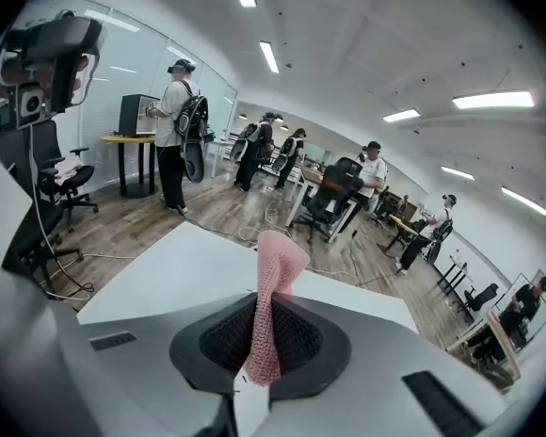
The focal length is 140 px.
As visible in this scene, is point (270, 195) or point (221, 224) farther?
point (270, 195)

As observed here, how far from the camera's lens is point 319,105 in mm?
3559

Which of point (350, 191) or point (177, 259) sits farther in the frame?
point (350, 191)

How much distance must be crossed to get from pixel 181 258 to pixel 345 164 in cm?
171.7

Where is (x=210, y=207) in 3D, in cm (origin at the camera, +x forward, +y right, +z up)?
(184.0, -85.0, 15.1)

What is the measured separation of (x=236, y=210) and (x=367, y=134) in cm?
456.8

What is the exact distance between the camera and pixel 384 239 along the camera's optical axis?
338.3 centimetres

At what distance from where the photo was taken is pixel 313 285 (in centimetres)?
24.5

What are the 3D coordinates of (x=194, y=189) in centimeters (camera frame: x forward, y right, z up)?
(211.9, -127.2, 47.4)

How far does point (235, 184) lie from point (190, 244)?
9.456 ft

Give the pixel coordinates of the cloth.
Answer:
[274,283]

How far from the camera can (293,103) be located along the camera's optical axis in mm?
3679

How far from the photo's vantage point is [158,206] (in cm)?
143.1

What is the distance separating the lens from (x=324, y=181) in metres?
1.635

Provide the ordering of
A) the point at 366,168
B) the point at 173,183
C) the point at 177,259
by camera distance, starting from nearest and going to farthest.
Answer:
the point at 177,259, the point at 173,183, the point at 366,168

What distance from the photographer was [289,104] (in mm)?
3711

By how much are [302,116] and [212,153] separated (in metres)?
2.947

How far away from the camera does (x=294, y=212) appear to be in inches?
79.40
